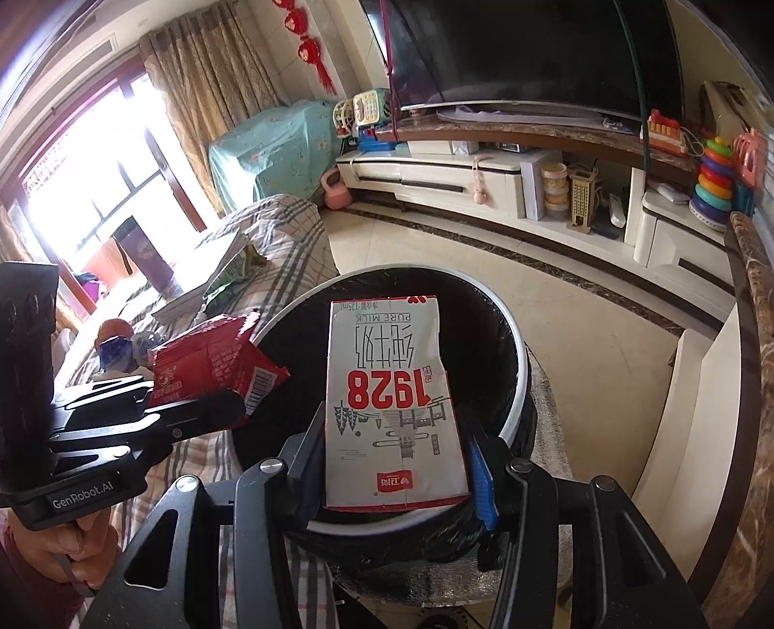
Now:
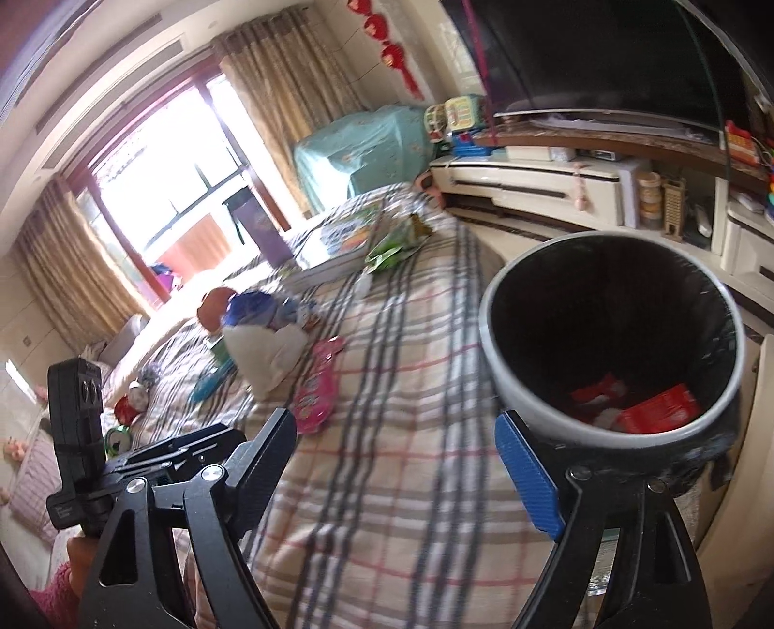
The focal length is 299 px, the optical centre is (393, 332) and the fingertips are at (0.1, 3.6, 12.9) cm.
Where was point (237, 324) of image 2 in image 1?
[105, 369]
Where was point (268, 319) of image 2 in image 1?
[127, 362]
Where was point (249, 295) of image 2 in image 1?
[111, 343]
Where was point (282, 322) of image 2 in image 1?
[140, 362]
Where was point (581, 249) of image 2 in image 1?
[372, 285]
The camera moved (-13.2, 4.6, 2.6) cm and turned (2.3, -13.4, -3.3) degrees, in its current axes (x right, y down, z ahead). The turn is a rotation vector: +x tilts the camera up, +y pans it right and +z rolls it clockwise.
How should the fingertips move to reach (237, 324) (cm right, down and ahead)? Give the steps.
Same point in image 1: (105, 369)
Lens distortion: too large to triangulate
Estimated depth ≈ 29.2 cm
Right of the camera ≈ -16.8 cm
Down from the camera ≈ -0.8 cm
Offset = (right, down, depth) - fingertips = (-16.8, -0.8, 29.2) - (0.1, 3.6, 12.9) = (-16.9, -4.4, 16.3) cm
Between the fingers? no
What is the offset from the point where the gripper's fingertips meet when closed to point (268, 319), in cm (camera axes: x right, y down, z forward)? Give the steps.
Same point in image 1: (127, 362)
Lens distortion: too large to triangulate
Estimated depth ≈ 30.1 cm
Right of the camera ≈ -13.4 cm
Down from the camera ≈ -1.4 cm
Offset = (right, down, depth) - fingertips = (-13.4, -1.4, 30.1) - (0.1, 3.6, 12.9) = (-13.5, -5.0, 17.2) cm
Between the fingers? no
